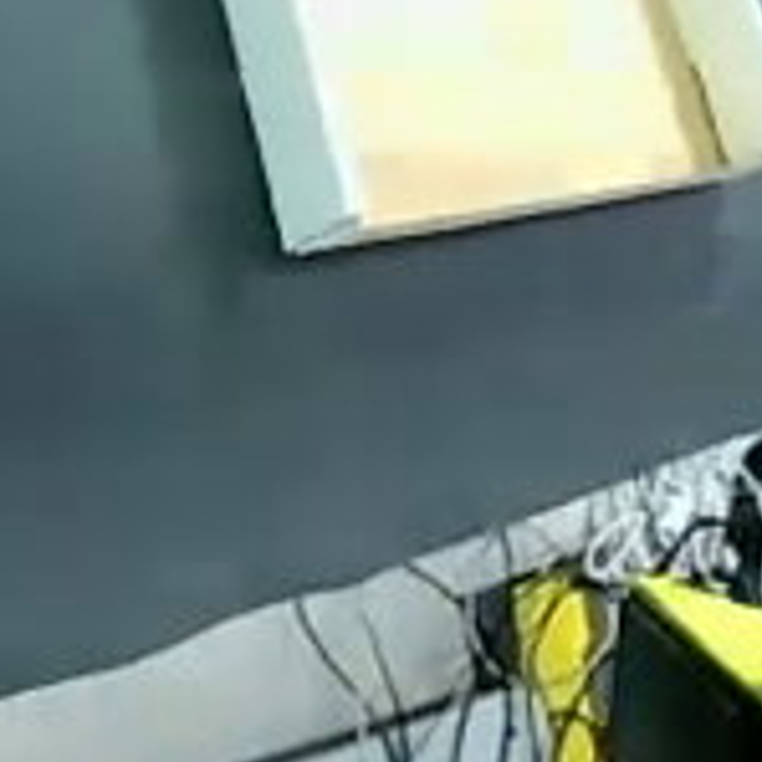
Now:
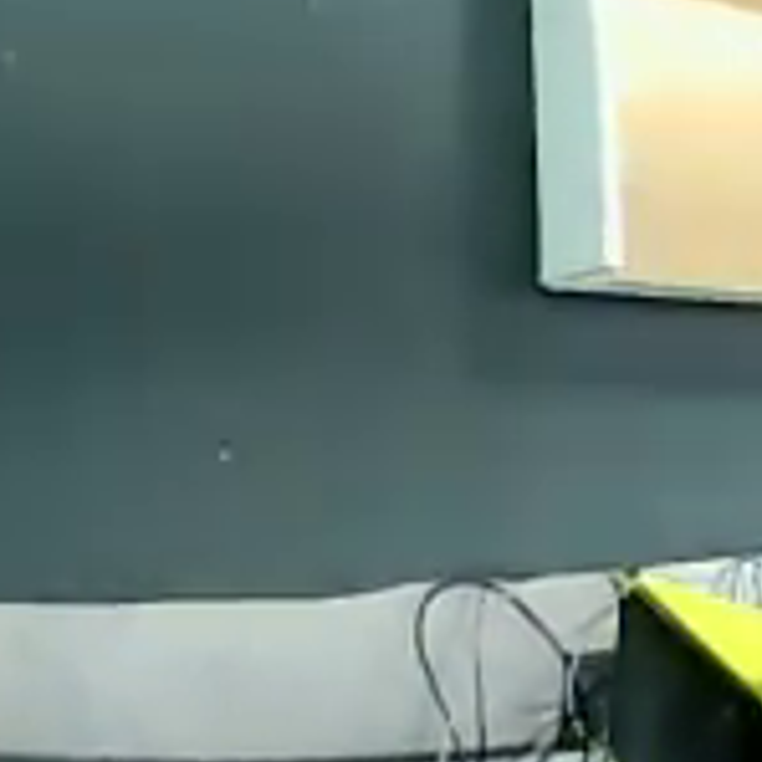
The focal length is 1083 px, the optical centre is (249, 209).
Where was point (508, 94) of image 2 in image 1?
[201, 46]
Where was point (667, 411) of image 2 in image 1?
[468, 356]
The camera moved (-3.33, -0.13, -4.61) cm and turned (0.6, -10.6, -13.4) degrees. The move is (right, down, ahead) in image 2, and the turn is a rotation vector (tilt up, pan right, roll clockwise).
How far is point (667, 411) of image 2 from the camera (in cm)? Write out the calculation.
Same point in image 1: (468, 356)
Lens distortion: too large to triangulate
Estimated depth ≈ 35.9 cm
